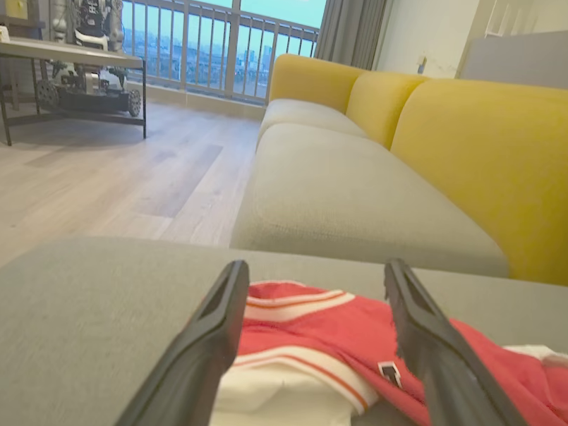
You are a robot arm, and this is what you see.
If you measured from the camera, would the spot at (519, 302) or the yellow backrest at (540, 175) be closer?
The spot at (519, 302) is the nearer one.

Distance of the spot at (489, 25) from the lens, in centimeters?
Its depth is about 162.7 cm.

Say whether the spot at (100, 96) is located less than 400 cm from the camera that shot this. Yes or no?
yes

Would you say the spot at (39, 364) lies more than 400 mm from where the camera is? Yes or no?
no

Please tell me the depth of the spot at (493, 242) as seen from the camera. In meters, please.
The spot at (493, 242) sits about 0.706 m away.

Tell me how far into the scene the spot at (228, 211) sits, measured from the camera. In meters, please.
The depth is 1.451 m.

